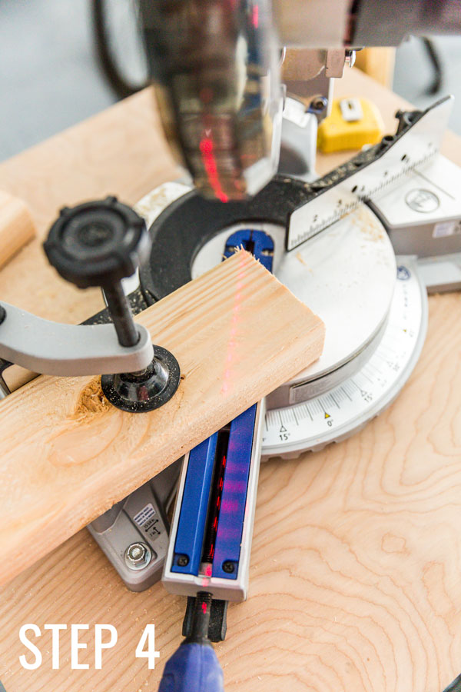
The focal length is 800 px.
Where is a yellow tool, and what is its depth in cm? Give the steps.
Pixel: (350, 125)
Edges: (317, 140), (379, 113)
Apparent size = √((379 − 317)² + (140 − 113)²) = 68 px
True size ≈ 6.8 cm
Distance from the camera = focal length × true size ÷ apparent size = 800 × 6.8 ÷ 68 = 80.0 cm
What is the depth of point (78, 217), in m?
0.413
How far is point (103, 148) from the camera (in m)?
0.838
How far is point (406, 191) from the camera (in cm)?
68.0
